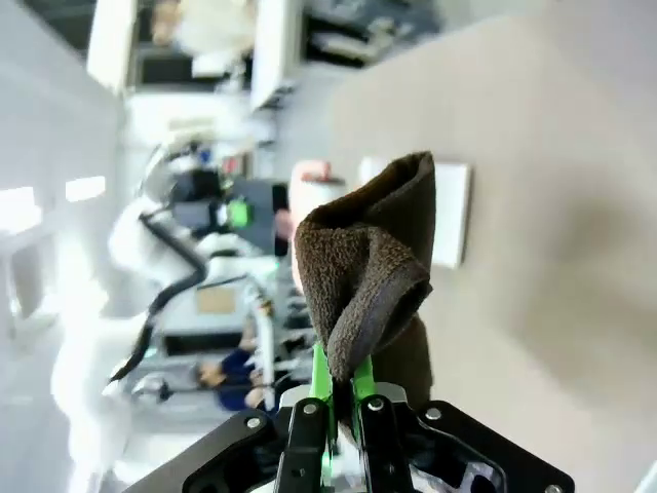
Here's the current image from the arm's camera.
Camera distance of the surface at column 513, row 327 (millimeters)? 314 millimeters.
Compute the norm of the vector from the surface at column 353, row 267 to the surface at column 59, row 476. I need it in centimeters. 332.7 centimeters.
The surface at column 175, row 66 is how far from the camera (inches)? 182.9 inches.
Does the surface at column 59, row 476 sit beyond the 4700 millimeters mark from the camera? Nope.
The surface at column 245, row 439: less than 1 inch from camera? Nope.
